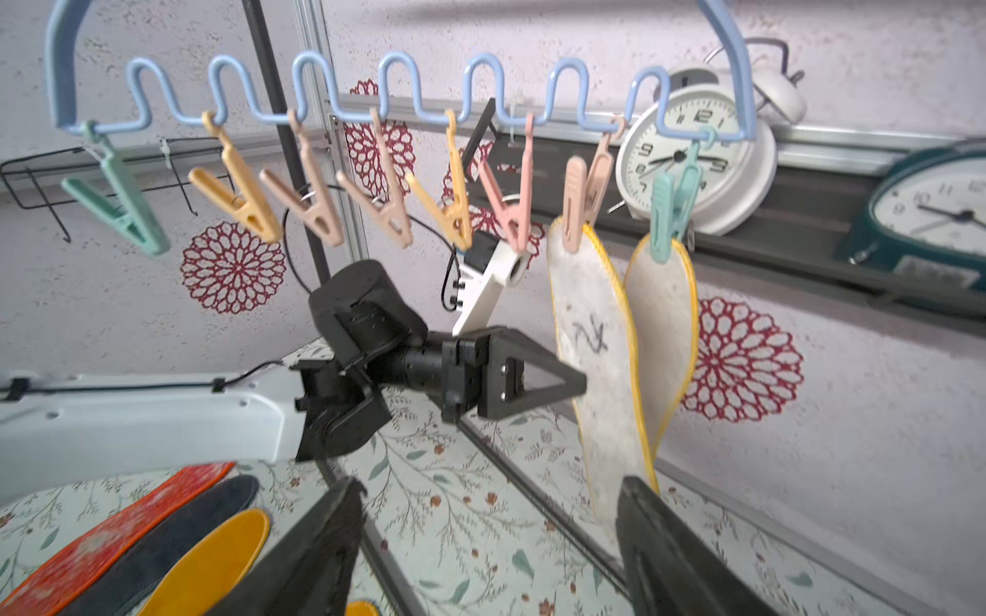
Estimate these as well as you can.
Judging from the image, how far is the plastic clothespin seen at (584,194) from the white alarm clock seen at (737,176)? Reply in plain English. It's about 5.0 inches.
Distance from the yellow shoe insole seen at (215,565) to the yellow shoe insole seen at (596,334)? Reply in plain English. Looks like 19.5 inches.
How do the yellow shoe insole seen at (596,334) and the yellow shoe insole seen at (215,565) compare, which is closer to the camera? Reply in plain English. The yellow shoe insole seen at (596,334) sits closer.
